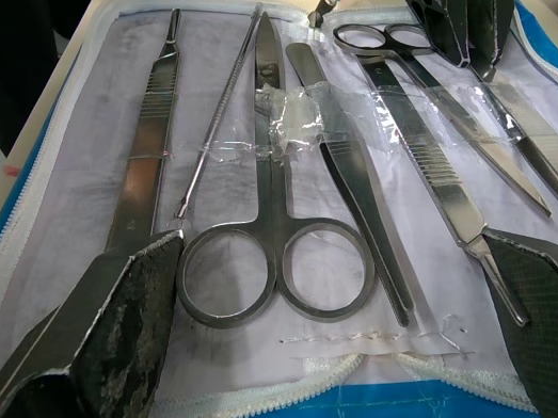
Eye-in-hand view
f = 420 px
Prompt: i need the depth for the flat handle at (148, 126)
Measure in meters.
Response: 0.130 m

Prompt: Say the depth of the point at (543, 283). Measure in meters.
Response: 0.073 m

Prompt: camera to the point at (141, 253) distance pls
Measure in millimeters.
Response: 75 mm

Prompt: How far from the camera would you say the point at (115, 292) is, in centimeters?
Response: 6.4 cm

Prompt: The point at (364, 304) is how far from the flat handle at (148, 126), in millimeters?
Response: 84 mm

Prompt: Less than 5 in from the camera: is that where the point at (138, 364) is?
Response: yes

